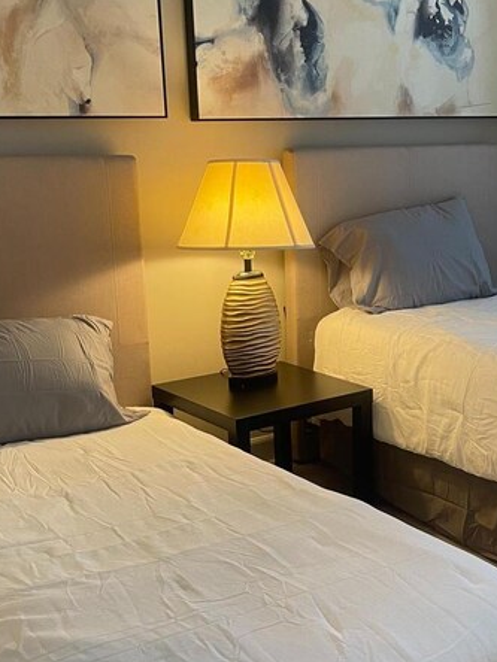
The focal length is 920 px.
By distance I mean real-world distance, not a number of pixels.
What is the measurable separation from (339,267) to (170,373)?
758mm

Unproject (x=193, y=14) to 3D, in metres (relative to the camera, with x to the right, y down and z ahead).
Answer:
(-0.18, -1.06, 3.14)

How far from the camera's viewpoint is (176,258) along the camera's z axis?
3.29 m

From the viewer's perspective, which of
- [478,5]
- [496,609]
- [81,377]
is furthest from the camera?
[478,5]

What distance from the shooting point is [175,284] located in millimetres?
3310

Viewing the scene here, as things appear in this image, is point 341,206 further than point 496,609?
Yes

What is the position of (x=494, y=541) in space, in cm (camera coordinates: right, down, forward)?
(78, 67, 282)

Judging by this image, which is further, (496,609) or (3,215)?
(3,215)

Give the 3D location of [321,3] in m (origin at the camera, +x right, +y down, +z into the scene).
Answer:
(0.27, -1.19, 3.39)

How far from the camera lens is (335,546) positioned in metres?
1.87

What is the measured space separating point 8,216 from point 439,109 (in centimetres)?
184

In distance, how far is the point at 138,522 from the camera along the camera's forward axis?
6.69 feet

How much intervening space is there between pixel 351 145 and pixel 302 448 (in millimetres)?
1206

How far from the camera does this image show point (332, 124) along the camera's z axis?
11.7 ft

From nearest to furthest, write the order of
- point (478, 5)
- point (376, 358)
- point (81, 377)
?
point (81, 377) < point (376, 358) < point (478, 5)

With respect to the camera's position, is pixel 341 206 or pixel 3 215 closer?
pixel 3 215

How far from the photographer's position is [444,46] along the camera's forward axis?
370 centimetres

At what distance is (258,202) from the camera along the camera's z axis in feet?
9.80

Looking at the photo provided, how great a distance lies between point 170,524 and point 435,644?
0.70 m

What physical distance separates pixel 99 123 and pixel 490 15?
5.84 ft

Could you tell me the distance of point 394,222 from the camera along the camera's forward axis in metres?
3.47

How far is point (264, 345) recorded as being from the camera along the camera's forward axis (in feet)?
10.2

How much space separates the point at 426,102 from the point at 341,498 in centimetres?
212
